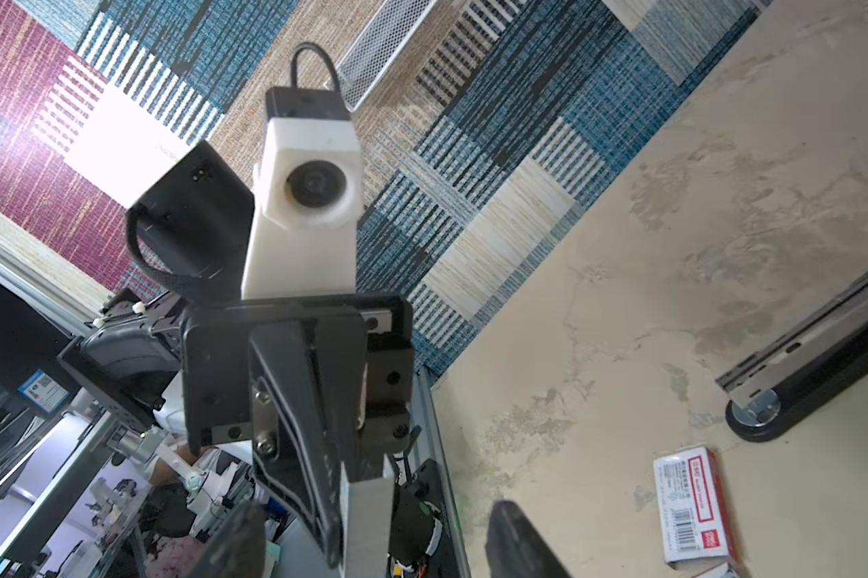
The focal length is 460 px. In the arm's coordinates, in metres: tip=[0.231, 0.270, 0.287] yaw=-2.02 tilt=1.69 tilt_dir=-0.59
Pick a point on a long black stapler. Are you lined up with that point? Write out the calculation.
Long black stapler: at (860, 316)
Going straight down, the gripper lands: below the picture
Gap right in the picture ≈ 0.169 m
Gap up in the picture ≈ 0.179 m
Picture right, in the arm's axes = (cos(yaw), sin(yaw)) = (cos(-2.02), sin(-2.02)) = (-0.434, -0.901)
Picture up, in the arm's axes = (-sin(yaw), cos(yaw)) = (0.901, -0.434)
Move = gap right * picture right + gap up * picture up = 0.169 * (-0.434, -0.901) + 0.179 * (0.901, -0.434) = (0.088, -0.230) m
New position = tip + move = (0.231, 0.270) + (0.088, -0.230) = (0.319, 0.040) m
Length of the move = sqrt(0.088^2 + (-0.230)^2) = 0.246 m
Lined up (within 0.02 m)? 0.246 >= 0.02, so no
